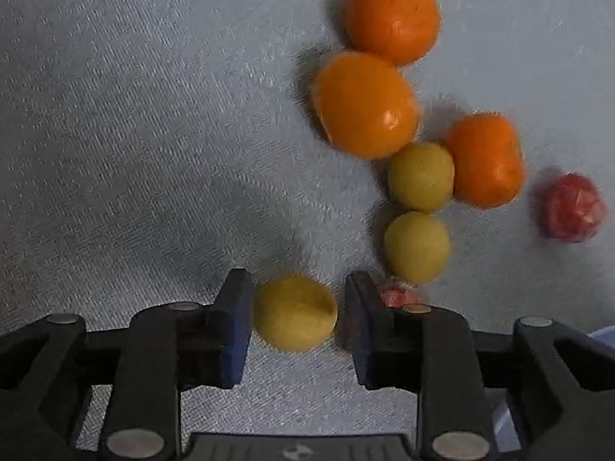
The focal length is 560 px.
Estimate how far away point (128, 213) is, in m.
0.18
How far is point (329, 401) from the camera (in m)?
0.19
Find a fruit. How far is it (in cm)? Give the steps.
Location: (395, 112)
Opposite edges: (337, 53), (391, 155)
Size in pixels = √((391 - 337)² + (155 - 53)²) = 115 px
Actual size ≈ 4.2 cm
Distance = focal length · actual size / size in pixels = 560 · 4.2 / 115 = 20.5 cm
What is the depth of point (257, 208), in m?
0.20
